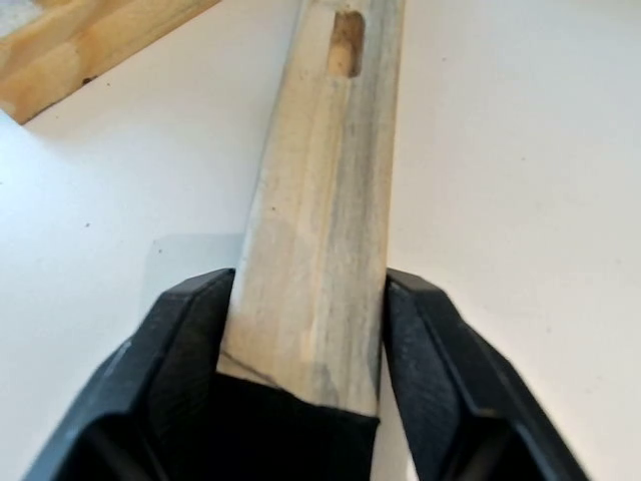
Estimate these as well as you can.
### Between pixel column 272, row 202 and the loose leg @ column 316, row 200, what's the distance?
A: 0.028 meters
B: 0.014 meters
B

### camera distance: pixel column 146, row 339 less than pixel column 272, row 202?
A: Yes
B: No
A

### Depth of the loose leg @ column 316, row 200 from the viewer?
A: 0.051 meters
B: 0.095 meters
B

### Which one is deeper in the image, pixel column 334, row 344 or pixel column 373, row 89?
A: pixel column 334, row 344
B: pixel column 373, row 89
B

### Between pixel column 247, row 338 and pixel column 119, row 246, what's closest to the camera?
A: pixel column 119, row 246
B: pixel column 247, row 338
B

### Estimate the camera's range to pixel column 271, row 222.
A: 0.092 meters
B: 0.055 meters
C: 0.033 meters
A

